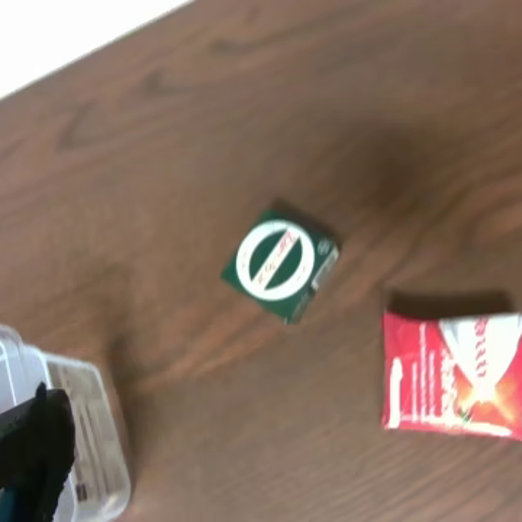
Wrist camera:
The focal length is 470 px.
Jaw opening for the small green box seen at x=277, y=268?
approx. 2.5 inches
